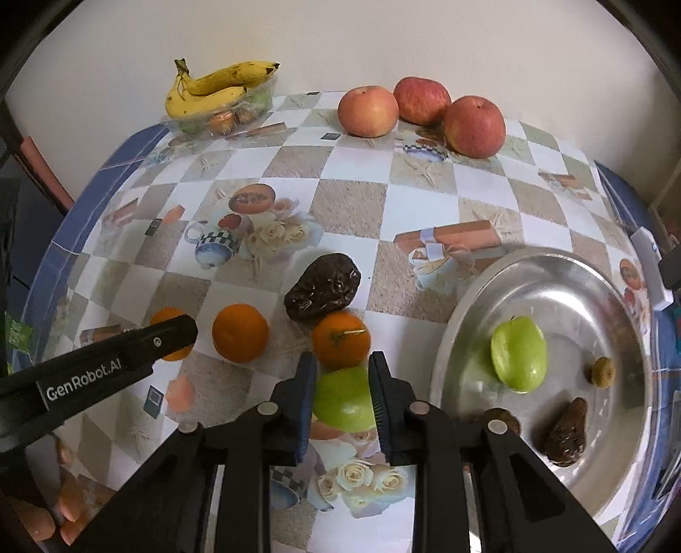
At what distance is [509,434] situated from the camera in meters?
0.061

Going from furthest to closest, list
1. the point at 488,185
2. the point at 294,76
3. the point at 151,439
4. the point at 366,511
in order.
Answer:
the point at 294,76, the point at 488,185, the point at 151,439, the point at 366,511

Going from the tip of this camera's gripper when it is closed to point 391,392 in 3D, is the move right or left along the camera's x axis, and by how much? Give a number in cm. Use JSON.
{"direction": "right", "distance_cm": 1.8}

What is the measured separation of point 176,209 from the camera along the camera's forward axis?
25.6cm

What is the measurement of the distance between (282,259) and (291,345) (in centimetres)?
7.3

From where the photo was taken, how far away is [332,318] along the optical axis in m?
0.156

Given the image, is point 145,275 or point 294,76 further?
point 294,76

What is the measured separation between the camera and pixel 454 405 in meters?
0.149

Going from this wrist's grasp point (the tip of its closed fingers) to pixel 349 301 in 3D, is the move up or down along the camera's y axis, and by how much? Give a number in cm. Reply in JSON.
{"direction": "up", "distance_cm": 3.1}

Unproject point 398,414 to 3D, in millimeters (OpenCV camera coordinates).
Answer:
(20, 41, 80)

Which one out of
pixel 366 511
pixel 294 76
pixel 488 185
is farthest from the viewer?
pixel 294 76

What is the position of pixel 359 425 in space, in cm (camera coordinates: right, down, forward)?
(1.1, 7.2, 12.8)

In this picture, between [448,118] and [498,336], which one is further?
[448,118]

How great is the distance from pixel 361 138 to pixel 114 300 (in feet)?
1.146

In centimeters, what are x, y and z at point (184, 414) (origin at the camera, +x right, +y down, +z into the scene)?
(-11.8, 9.3, 16.0)

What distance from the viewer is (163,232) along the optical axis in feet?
0.798

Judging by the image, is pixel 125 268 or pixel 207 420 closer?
pixel 207 420

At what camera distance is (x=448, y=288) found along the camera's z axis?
0.186 meters

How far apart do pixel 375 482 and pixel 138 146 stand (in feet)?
2.356

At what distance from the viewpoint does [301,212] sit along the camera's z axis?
22.9cm

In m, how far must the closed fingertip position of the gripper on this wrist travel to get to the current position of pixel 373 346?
0.050

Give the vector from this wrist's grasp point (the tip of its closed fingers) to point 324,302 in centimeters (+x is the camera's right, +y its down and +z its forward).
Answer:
(-1.1, -3.0, 3.8)

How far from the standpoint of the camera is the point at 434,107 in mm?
253

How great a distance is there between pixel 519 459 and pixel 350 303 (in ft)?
0.494

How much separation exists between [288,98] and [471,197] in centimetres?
35.9

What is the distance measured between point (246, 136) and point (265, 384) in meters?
0.330

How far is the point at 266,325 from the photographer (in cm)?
16.9
